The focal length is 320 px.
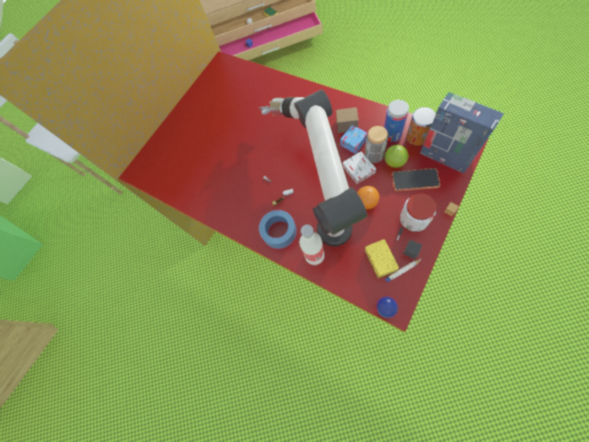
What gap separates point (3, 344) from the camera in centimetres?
166.8

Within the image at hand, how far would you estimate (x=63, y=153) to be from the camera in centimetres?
185.1

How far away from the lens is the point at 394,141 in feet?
3.623

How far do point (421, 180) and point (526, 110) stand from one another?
159.2 cm

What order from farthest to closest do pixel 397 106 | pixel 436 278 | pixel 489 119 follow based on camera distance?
pixel 436 278
pixel 397 106
pixel 489 119

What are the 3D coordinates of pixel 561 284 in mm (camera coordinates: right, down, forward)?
(1385, 327, 1651)

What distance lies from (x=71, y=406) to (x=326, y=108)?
2078 millimetres

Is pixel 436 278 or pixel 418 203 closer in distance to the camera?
pixel 418 203

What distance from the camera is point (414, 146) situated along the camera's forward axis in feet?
3.589

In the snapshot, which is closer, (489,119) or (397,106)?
(489,119)

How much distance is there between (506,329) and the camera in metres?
1.611

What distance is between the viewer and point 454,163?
102.1cm

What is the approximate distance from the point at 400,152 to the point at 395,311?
0.495m

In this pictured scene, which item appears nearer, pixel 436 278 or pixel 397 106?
pixel 397 106

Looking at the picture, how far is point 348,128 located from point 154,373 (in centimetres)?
165.4

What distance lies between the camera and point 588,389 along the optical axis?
4.834 ft

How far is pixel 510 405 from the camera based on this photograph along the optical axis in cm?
149.3

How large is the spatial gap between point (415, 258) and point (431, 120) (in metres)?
0.434

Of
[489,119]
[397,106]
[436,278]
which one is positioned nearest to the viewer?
[489,119]

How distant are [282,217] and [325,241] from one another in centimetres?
15.7

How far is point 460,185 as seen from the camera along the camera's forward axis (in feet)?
3.345

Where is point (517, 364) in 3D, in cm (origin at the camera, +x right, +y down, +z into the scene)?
(108.5, 69.6, 154.9)

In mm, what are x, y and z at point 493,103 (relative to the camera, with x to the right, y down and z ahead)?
(1313, -773, 2100)
